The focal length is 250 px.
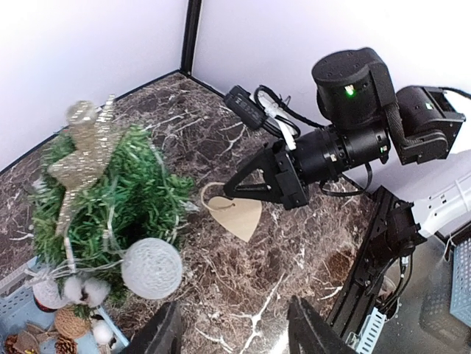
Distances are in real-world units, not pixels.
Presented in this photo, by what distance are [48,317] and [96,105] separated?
0.54 metres

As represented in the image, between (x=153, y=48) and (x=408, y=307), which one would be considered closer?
(x=408, y=307)

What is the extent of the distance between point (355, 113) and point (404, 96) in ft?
0.28

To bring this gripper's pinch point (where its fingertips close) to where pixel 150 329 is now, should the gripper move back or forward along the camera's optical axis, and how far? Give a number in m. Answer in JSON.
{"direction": "back", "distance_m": 0.024}

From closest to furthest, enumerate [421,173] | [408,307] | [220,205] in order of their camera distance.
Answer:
[220,205] < [408,307] < [421,173]

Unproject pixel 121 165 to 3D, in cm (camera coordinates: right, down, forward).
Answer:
(-8.7, -1.0, 19.1)

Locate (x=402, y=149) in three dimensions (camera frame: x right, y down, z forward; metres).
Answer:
(0.169, -0.028, 0.205)

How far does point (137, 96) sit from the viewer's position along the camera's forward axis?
0.65 m

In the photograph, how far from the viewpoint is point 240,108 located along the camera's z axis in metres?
0.27

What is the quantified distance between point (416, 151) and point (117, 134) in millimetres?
276

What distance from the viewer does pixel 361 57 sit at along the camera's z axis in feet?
0.62

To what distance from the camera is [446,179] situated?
48.0 cm

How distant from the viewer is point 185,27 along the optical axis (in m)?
0.69

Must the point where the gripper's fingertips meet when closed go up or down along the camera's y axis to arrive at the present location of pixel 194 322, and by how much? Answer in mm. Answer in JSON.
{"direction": "down", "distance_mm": 172}

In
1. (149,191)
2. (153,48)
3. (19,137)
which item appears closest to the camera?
(149,191)

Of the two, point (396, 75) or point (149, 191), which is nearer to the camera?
point (149, 191)

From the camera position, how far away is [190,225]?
45.5 cm

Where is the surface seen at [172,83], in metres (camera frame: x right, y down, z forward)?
(-0.172, -0.282, 0.711)

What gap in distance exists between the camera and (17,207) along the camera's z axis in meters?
0.39

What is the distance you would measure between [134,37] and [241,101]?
496 millimetres

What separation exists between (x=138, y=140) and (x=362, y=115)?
0.669 ft

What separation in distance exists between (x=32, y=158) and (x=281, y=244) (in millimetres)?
579

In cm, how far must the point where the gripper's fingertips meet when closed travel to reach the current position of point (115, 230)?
13.1

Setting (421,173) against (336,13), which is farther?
(421,173)

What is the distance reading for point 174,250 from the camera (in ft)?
0.65

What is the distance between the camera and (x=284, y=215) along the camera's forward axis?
506mm

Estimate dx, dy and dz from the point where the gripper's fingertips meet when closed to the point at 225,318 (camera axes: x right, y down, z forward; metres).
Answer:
(-0.009, 0.171, 0.271)
